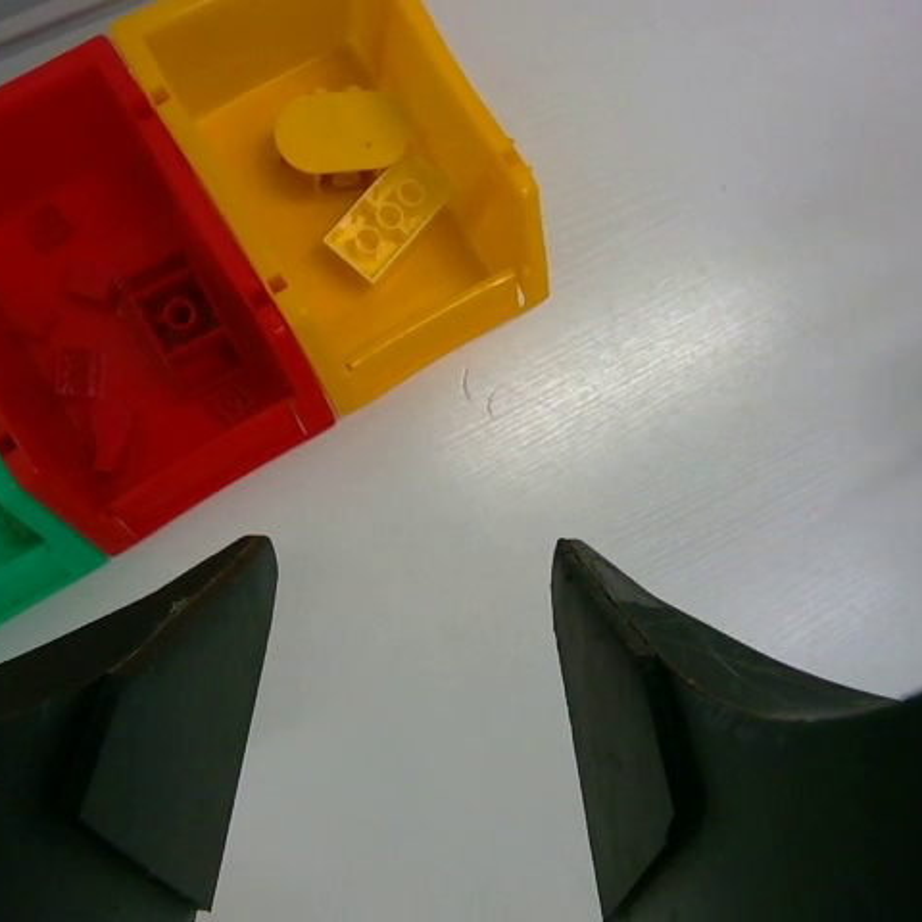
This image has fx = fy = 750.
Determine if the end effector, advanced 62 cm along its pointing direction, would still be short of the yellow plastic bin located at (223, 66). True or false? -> False.
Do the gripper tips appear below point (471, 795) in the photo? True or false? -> False.
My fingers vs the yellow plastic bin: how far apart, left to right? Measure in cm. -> Left by 9.3 cm.
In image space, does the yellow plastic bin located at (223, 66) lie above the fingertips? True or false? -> True.
